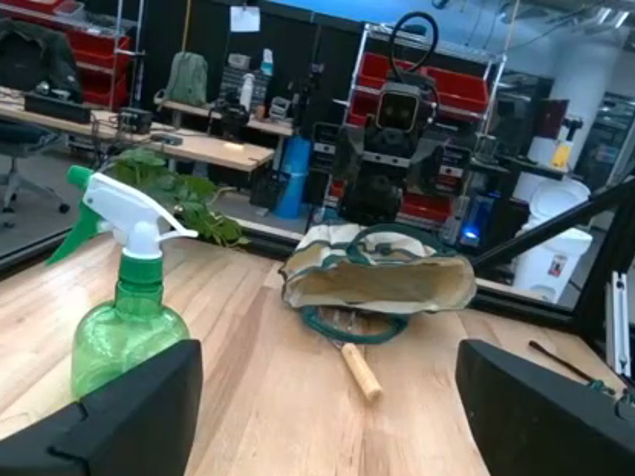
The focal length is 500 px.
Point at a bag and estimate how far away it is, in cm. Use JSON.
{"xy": [187, 75], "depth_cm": 366.2}
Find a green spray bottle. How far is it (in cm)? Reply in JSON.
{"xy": [129, 328], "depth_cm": 34.8}
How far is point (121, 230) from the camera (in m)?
0.341
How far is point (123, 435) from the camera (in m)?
0.068
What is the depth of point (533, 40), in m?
4.032
